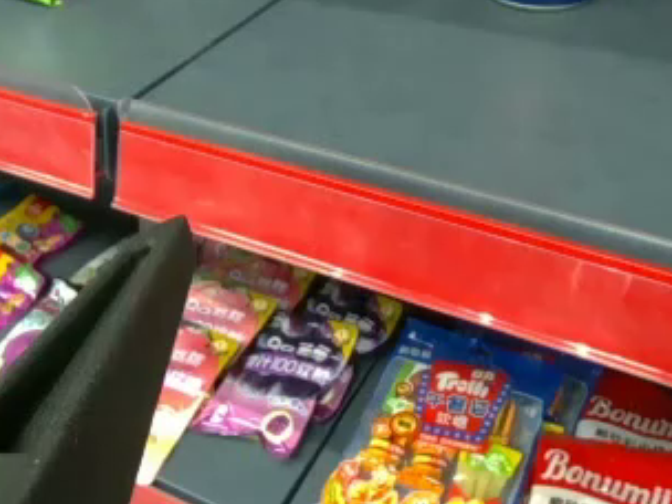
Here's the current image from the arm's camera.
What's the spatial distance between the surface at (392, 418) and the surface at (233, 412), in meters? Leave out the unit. 0.156
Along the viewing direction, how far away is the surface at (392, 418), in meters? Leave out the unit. 0.649
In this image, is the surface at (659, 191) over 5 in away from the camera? Yes
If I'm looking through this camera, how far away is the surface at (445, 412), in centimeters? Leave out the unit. 64.4
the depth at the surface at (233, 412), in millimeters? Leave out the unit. 700
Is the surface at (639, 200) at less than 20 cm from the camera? No
